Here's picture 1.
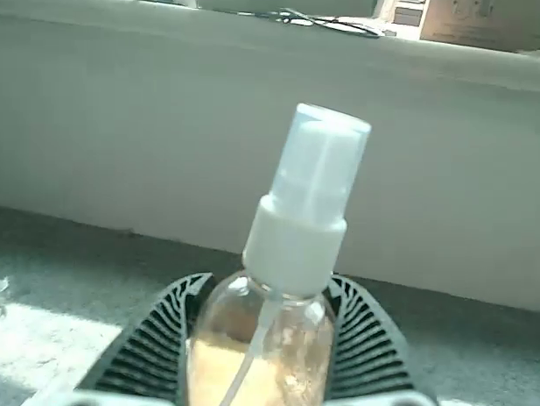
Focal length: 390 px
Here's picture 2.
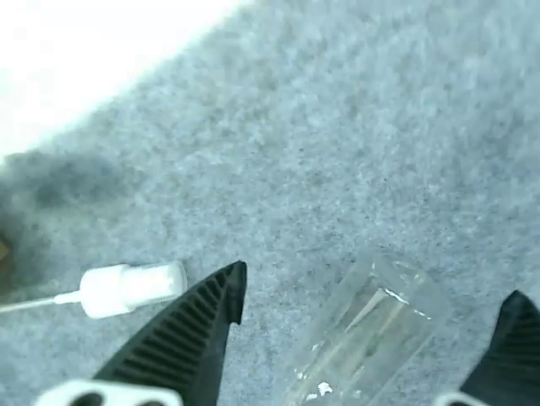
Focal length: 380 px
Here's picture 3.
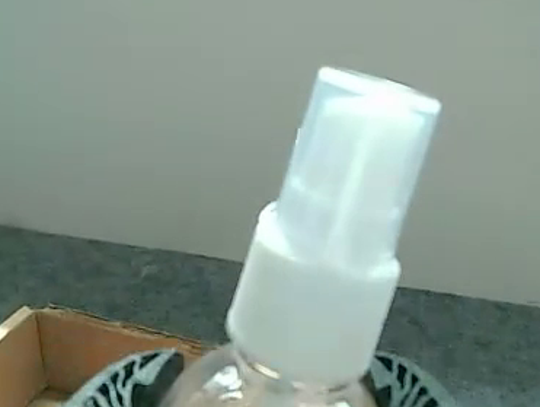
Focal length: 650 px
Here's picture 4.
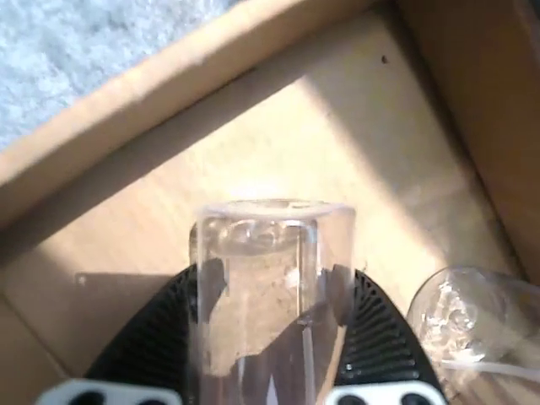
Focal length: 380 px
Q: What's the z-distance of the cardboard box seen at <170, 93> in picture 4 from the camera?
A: around 79 mm
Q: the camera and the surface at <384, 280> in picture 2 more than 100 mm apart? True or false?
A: true
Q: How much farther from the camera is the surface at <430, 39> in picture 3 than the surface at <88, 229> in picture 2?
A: 167 mm
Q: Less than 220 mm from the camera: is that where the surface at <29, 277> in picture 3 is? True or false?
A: false
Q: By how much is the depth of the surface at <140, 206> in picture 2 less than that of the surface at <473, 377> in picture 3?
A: 159 mm
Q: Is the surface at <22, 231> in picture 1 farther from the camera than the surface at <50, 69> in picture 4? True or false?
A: true
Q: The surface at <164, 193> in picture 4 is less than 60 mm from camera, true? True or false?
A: false
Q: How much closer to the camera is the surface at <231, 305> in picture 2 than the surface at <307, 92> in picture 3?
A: 243 mm
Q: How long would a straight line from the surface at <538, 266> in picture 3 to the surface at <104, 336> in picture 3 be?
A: around 254 mm
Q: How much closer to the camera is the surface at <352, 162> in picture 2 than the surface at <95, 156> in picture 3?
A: 233 mm
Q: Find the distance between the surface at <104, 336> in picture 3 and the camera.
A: around 267 mm
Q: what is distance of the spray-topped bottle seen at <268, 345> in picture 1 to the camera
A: around 99 mm
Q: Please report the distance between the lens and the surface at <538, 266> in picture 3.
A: around 383 mm
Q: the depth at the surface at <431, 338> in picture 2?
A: around 192 mm
